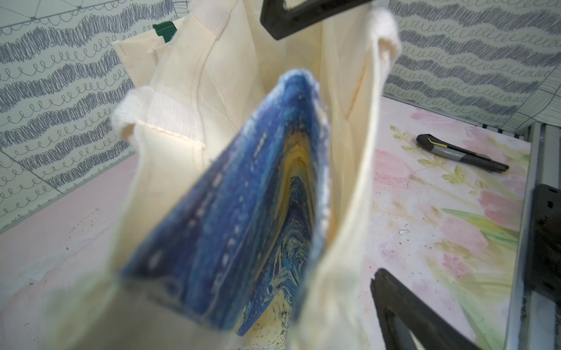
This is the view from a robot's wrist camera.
From the fingertips, the distance to the canvas bag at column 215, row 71 comes to 0.181 m.
